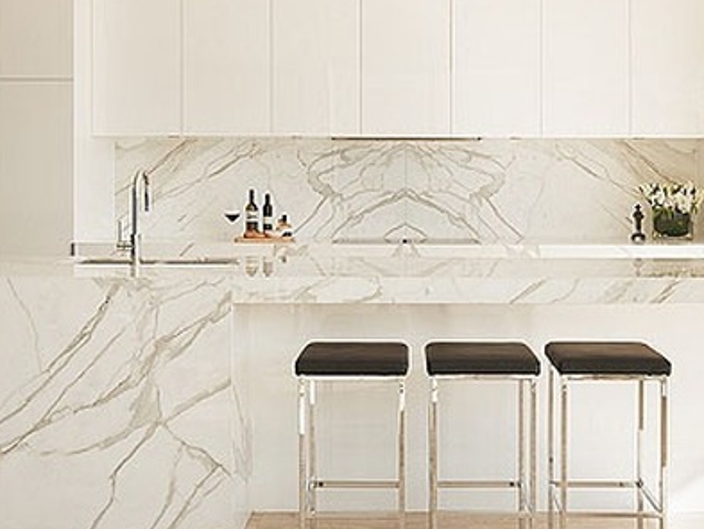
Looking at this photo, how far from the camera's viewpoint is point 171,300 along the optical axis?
13.2 feet

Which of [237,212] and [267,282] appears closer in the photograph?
[267,282]

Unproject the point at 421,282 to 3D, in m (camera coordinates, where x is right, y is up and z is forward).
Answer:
(0.21, -0.05, 3.84)

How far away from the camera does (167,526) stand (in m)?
4.08

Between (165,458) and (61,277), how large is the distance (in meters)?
0.66

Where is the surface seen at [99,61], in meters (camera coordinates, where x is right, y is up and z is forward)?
(-1.29, 1.03, 6.49)

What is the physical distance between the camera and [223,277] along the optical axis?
4004mm

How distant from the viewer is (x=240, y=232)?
276 inches

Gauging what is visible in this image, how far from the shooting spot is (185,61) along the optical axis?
21.3 feet

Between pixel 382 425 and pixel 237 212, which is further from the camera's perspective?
pixel 237 212

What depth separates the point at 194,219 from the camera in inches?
276

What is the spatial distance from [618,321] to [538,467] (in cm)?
57

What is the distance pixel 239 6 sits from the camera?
21.2ft

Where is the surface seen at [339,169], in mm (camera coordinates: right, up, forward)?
(-69, 523, 7000)

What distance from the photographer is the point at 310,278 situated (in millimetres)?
3911

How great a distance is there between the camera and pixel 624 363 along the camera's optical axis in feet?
12.3

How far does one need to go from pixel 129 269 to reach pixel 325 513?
1.05 m

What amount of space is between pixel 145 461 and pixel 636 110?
11.4 feet

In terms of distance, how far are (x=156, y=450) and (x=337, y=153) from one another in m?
3.19

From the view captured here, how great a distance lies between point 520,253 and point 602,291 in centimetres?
228

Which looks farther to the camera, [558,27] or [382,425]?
[558,27]
